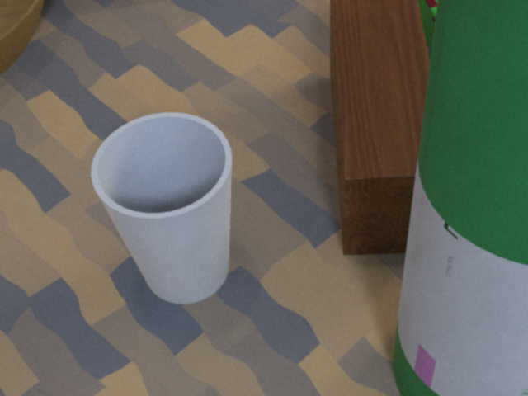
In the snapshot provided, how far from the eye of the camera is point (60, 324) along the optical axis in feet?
1.463

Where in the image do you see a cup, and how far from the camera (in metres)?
(168,181), 0.444 metres

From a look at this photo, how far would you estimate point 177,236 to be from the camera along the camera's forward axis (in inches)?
15.28

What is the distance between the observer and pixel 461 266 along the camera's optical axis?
0.288 metres

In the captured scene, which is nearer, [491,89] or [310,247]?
[491,89]

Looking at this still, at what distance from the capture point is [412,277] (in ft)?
1.092

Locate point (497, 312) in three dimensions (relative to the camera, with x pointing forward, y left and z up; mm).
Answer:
(294, -85, -41)

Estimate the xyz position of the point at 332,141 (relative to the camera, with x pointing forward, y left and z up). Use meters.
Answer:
(0.519, -0.044, 0.036)

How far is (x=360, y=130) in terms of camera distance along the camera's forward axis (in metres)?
0.431

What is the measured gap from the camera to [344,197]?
16.63 inches

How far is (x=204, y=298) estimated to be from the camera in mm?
449

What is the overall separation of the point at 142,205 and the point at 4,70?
8.03 inches

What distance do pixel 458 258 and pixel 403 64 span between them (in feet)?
0.658

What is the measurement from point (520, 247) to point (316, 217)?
8.88 inches

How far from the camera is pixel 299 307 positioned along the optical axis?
0.443 metres

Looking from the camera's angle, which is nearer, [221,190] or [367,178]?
[221,190]

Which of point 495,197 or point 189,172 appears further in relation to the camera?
point 189,172

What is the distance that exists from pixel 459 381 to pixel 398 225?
116 mm
